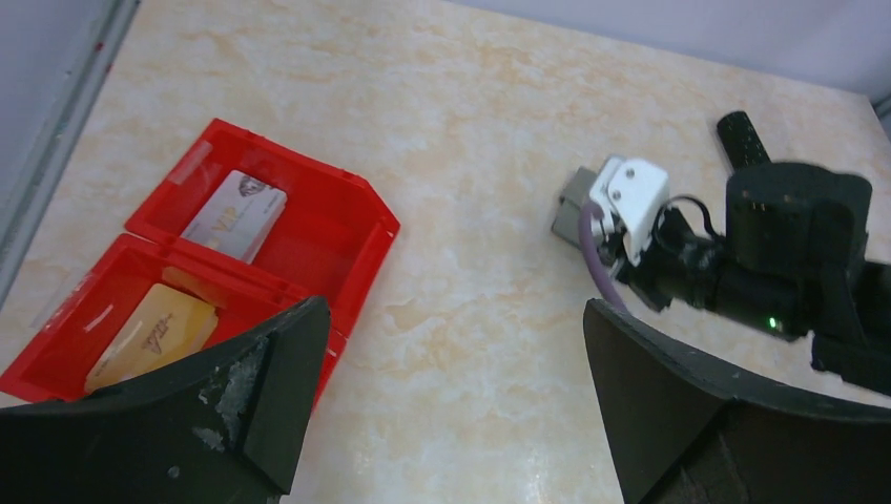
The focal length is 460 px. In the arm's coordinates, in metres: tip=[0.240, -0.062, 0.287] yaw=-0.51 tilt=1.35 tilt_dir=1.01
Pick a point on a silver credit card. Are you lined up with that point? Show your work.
Silver credit card: at (234, 215)
Going straight down, the gripper lands at: (380, 416)
Gap right in the picture ≈ -0.144 m
Gap up in the picture ≈ 0.160 m
Picture right, in the arm's axes = (cos(yaw), sin(yaw)) = (cos(-0.51), sin(-0.51)) = (0.873, -0.488)
Picture up, in the arm's axes = (-sin(yaw), cos(yaw)) = (0.488, 0.873)
Move = gap right × picture right + gap up × picture up = -0.144 × (0.873, -0.488) + 0.160 × (0.488, 0.873) = (-0.048, 0.210) m
New position = tip + move = (0.240, -0.062) + (-0.048, 0.210) = (0.192, 0.148) m
Length of the move = √((-0.048)² + 0.210²) = 0.215 m
Lined up (within 0.02 m)? 0.215 ≥ 0.02, so no
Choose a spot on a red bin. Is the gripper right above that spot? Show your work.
Red bin: at (348, 225)
Going straight down, the gripper lands at: (380, 416)
Gap right in the picture ≈ -0.046 m
Gap up in the picture ≈ 0.175 m
Picture right, in the arm's axes = (cos(yaw), sin(yaw)) = (cos(-0.51), sin(-0.51)) = (0.873, -0.488)
Picture up, in the arm's axes = (-sin(yaw), cos(yaw)) = (0.488, 0.873)
Move = gap right × picture right + gap up × picture up = -0.046 × (0.873, -0.488) + 0.175 × (0.488, 0.873) = (0.045, 0.175) m
New position = tip + move = (0.240, -0.062) + (0.045, 0.175) = (0.285, 0.113) m
Length of the move = √(0.045² + 0.175²) = 0.181 m
Lined up (within 0.02 m)? 0.181 ≥ 0.02, so no
